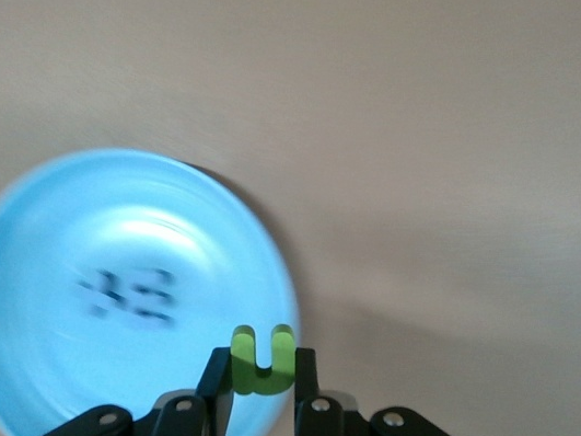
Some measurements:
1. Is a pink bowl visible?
no
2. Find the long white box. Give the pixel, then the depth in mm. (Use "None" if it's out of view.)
None
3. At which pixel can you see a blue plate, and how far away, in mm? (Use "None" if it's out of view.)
[34, 234], 252 millimetres
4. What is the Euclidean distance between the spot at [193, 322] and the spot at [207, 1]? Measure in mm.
roughly 191 millimetres
